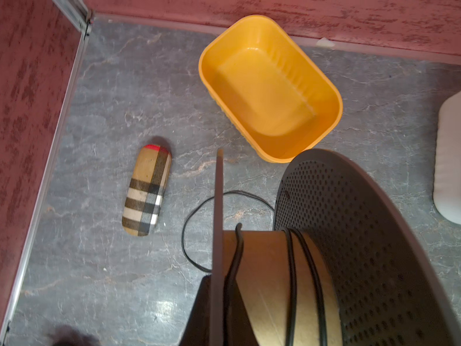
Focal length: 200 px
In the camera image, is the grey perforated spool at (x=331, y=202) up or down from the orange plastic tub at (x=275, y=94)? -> down
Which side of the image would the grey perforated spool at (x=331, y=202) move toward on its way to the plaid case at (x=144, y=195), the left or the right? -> left
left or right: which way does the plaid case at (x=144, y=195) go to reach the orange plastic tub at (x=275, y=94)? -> right
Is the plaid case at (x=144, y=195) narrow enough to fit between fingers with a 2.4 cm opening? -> no
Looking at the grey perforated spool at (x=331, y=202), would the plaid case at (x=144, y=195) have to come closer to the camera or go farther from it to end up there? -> closer
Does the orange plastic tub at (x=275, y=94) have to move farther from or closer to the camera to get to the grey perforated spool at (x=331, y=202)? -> closer
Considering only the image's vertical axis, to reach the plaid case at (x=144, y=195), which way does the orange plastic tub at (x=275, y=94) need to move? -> down
